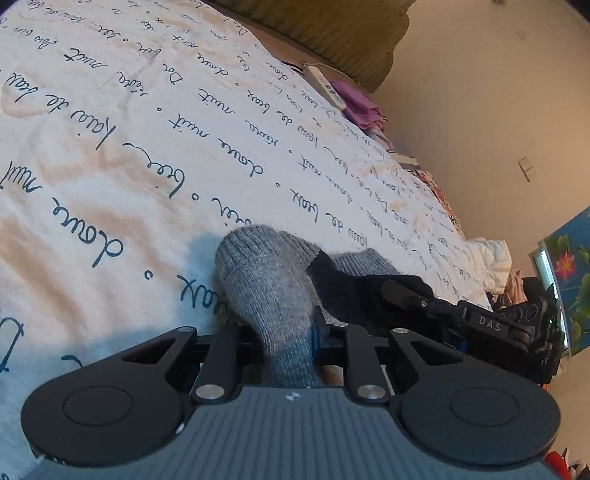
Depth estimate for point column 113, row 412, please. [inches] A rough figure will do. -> 2
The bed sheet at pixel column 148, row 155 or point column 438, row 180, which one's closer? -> bed sheet at pixel column 148, row 155
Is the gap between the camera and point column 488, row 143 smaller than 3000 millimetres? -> Yes.
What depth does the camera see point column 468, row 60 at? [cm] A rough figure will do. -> 133
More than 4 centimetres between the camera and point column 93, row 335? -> Yes.
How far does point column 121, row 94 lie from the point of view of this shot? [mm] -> 152
